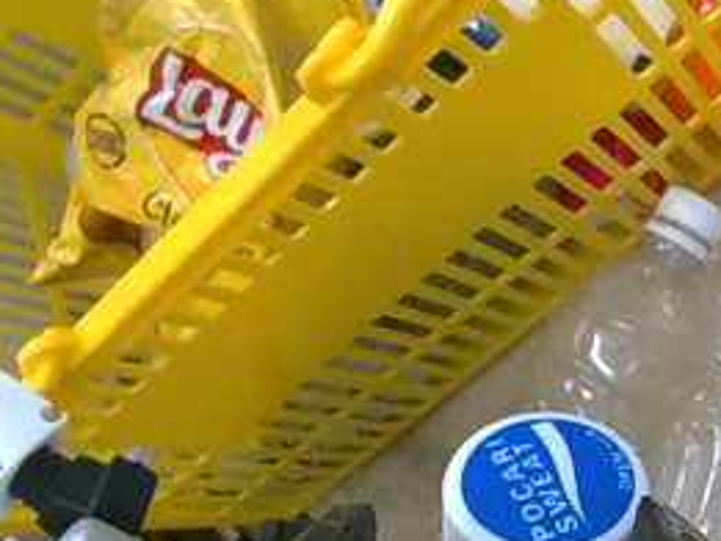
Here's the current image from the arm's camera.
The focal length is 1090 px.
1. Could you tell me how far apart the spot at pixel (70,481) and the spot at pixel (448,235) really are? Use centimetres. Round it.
About 27 cm, straight-line.
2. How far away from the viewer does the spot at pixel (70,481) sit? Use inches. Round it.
7 in or so.
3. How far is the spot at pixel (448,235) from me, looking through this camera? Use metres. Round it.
The spot at pixel (448,235) sits about 0.44 m away.
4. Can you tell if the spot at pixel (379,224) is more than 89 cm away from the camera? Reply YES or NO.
NO
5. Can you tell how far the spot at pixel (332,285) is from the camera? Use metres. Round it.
Looks like 0.43 m.
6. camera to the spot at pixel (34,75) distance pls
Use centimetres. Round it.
It's roughly 66 cm from the lens.
